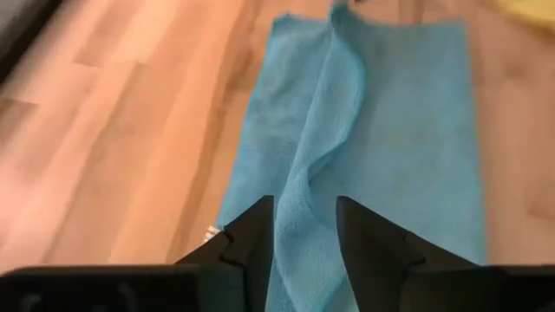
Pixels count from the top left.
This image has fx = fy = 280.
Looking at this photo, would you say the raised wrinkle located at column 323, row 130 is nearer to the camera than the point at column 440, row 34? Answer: Yes
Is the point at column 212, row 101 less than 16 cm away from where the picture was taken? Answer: No
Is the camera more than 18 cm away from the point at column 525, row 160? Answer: Yes
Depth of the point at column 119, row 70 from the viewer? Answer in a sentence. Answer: The distance from the camera to the point at column 119, row 70 is 28.5 cm.
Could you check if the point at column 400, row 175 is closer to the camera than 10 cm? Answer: No
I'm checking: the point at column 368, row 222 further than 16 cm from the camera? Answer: No
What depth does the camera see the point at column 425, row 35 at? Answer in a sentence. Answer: The point at column 425, row 35 is at a depth of 28.8 cm.
